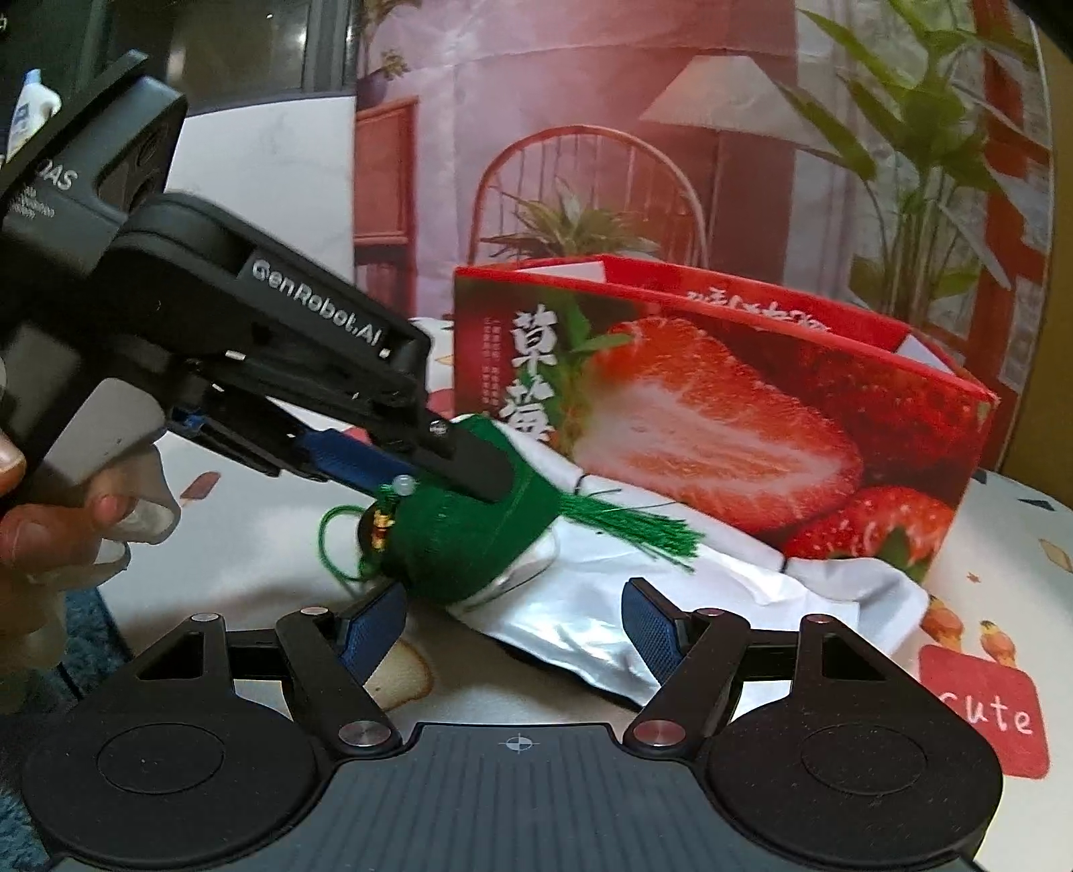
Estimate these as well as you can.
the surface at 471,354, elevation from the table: 77 mm
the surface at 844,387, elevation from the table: 108 mm
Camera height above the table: 164 mm
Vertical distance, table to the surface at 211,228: 166 mm
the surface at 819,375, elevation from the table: 110 mm
